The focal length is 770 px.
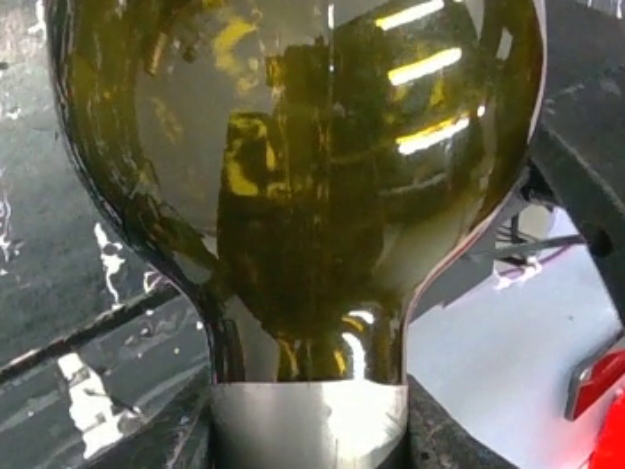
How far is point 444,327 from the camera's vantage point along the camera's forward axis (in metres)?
0.587

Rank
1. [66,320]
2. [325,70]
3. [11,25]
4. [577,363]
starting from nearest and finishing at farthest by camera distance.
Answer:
[325,70], [11,25], [66,320], [577,363]

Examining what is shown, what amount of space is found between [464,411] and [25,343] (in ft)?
1.436

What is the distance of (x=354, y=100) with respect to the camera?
91 millimetres

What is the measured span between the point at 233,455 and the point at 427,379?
1.671ft

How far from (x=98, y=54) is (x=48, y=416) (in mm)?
290

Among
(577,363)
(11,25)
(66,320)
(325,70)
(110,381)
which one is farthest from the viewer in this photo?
(577,363)

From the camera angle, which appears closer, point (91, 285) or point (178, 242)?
point (178, 242)

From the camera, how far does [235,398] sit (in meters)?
0.104

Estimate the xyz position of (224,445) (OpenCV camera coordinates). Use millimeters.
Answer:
(-12, 29, 103)

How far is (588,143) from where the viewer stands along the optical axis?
6.88 inches

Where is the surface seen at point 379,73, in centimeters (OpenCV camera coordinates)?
(0.8, -1.9, 9.1)

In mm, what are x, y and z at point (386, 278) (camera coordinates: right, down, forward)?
(10, 6, 101)

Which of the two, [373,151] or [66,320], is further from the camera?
[66,320]

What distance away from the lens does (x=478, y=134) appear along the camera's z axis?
0.324ft

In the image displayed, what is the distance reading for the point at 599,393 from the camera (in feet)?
3.024

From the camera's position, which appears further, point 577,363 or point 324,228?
point 577,363

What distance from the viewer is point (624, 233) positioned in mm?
174

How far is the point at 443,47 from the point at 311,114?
18mm

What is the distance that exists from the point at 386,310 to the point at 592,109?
3.99 inches

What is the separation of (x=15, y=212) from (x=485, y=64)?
249 millimetres

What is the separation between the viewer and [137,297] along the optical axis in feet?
1.186

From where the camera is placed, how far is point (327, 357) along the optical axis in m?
0.102
